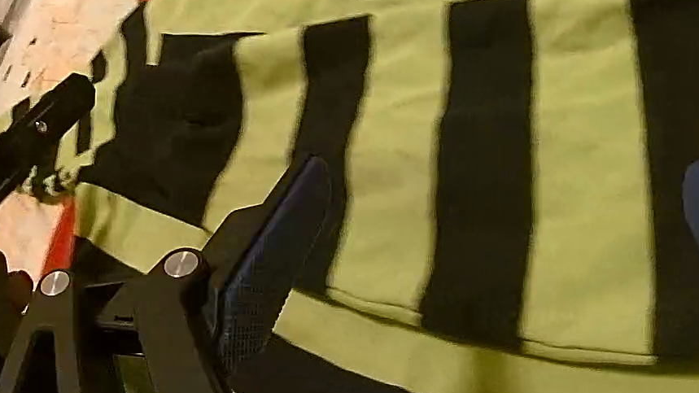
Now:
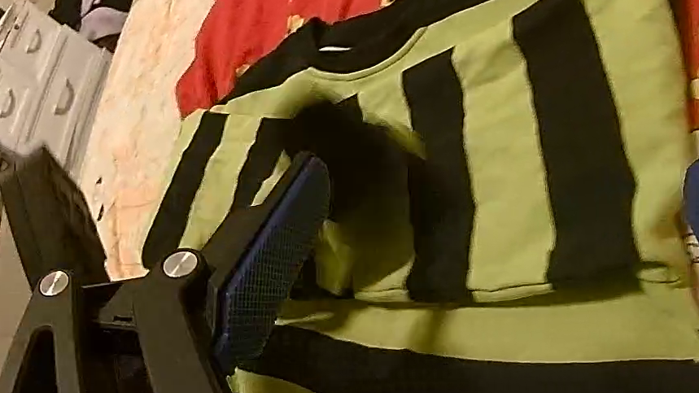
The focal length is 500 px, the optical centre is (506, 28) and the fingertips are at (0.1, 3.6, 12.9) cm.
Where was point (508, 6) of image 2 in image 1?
out of view
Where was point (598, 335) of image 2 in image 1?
out of view
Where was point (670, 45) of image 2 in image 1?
out of view
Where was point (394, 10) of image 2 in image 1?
out of view
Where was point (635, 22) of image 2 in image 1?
out of view
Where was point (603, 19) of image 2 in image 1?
out of view
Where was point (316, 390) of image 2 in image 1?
out of view
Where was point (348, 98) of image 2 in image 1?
[358, 17]
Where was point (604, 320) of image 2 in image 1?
out of view
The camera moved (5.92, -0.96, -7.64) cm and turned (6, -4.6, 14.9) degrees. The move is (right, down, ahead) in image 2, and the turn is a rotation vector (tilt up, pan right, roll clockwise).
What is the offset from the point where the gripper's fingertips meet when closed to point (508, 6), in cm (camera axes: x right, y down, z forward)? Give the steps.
In image 1: out of view, so can't triangulate
Depth ≈ 30.0 cm
Right of the camera = (x - centre x) · depth / focal length = (508 - 506) · 30.0 / 500 = 0.1 cm
Down from the camera = (y - centre y) · depth / focal length = (6 - 28) · 30.0 / 500 = -1.3 cm
From the fingertips = (right, down, depth) - fingertips = (0.1, -1.3, 30.0) - (0.1, 3.6, 12.9) = (0.0, -4.9, 17.1) cm
Would closing now pinch that exact spot? no
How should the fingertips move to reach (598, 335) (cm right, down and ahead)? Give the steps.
In image 1: out of view, so can't triangulate
Depth ≈ 16.7 cm
Right of the camera ≈ 3.6 cm
Down from the camera ≈ 12.1 cm
From the fingertips = (right, down, depth) - fingertips = (3.6, 12.1, 16.7) - (0.1, 3.6, 12.9) = (3.5, 8.5, 3.8) cm
Would closing now pinch that exact spot? no
